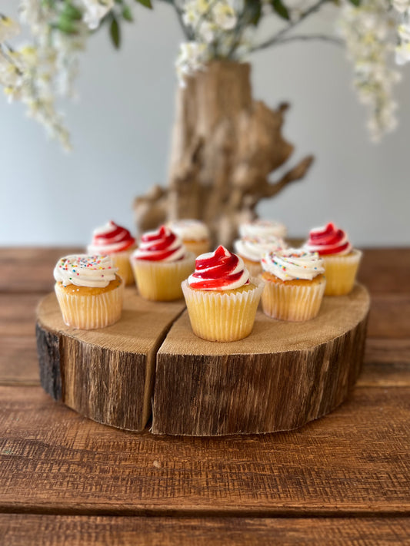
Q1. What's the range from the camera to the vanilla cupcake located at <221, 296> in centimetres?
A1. approximately 72.6 centimeters

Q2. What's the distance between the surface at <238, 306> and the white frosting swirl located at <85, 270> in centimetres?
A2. approximately 14.7 centimeters

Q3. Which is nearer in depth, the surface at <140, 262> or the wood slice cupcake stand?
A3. the wood slice cupcake stand

